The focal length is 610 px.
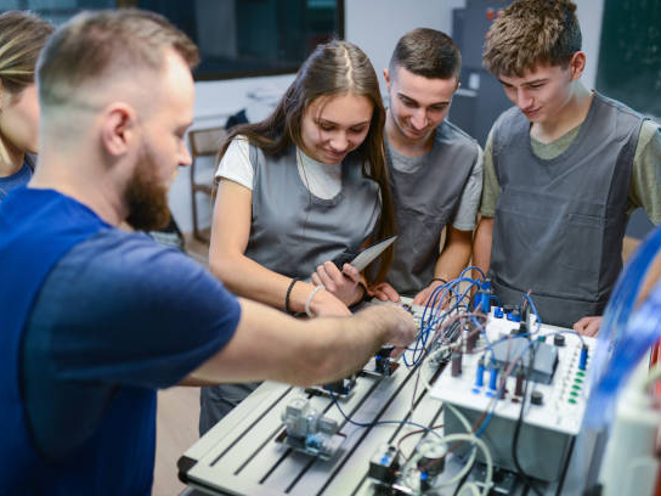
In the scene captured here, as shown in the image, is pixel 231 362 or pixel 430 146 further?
pixel 430 146

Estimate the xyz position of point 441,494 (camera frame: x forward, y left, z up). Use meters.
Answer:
(0.92, -0.17, -0.37)

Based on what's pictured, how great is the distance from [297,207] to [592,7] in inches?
132

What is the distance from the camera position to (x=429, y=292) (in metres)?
1.65

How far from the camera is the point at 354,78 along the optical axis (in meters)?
1.41

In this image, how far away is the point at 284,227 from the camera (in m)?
1.51

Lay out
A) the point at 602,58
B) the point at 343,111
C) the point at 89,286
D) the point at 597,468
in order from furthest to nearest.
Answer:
the point at 602,58 > the point at 343,111 > the point at 597,468 > the point at 89,286

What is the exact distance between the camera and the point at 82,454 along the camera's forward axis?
86cm

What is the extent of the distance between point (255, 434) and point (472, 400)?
39 cm

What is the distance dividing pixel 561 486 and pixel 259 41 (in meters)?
4.77

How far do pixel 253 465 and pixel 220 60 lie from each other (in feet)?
15.0

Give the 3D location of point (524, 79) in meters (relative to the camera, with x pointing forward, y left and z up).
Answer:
(1.53, -0.49, 0.42)

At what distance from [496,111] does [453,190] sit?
2975mm

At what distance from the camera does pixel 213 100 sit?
4.39 meters

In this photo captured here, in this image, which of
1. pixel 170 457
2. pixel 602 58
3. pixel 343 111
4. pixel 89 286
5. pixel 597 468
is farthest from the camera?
pixel 602 58

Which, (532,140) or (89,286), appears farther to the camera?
(532,140)

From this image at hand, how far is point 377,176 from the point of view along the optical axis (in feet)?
5.30

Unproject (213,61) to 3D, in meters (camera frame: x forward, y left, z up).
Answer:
(4.95, 0.96, 1.53)

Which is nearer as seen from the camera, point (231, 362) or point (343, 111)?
point (231, 362)

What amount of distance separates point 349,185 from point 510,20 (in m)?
0.58

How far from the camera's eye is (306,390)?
47.0 inches

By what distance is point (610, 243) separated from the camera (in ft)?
5.38

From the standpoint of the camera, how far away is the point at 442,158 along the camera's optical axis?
1726 millimetres
